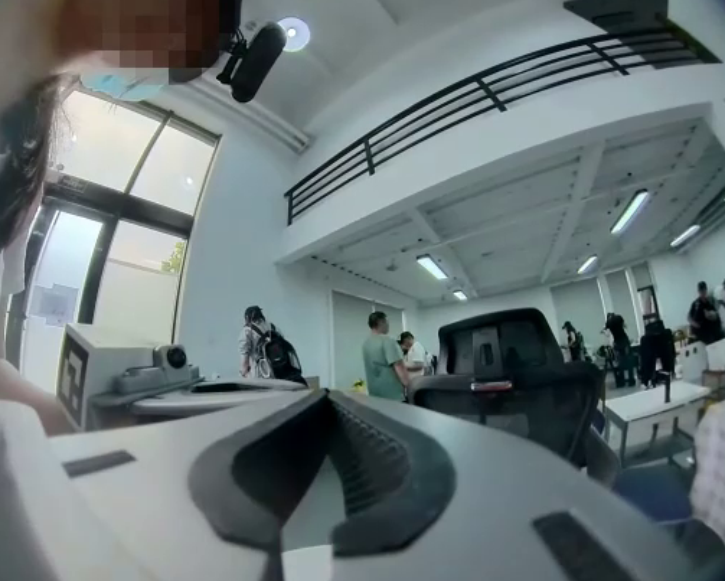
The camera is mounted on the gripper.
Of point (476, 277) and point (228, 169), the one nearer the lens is point (228, 169).
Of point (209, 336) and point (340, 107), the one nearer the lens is point (209, 336).
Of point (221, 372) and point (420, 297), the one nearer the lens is point (221, 372).
